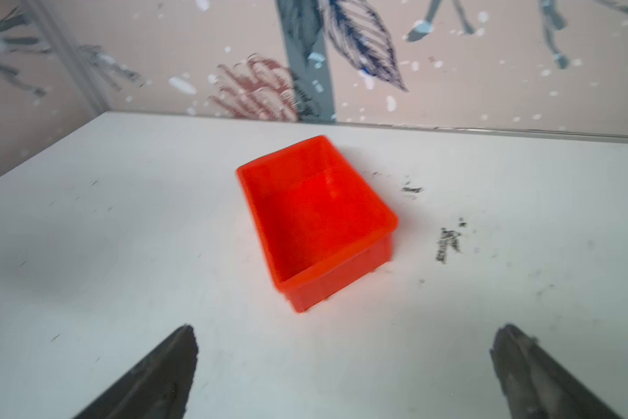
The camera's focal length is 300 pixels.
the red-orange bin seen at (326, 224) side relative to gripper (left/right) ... Left
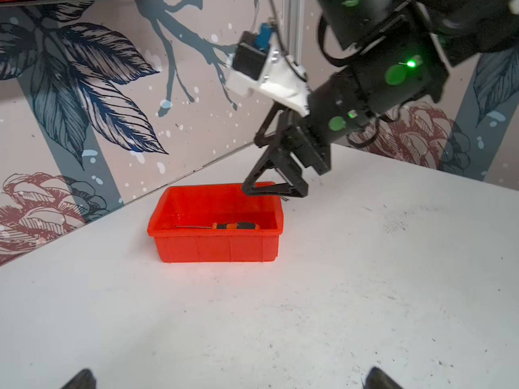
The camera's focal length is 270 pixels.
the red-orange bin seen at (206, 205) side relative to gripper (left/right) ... Left
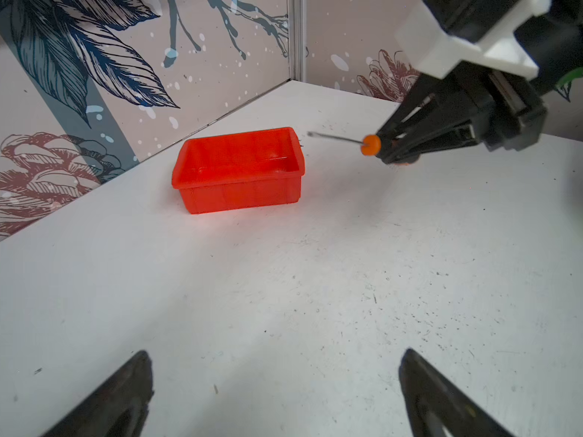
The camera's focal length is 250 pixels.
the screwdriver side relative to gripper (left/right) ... Right
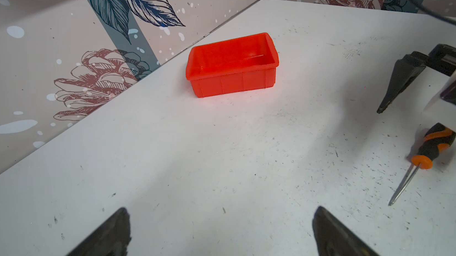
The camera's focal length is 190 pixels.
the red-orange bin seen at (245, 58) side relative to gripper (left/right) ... Right
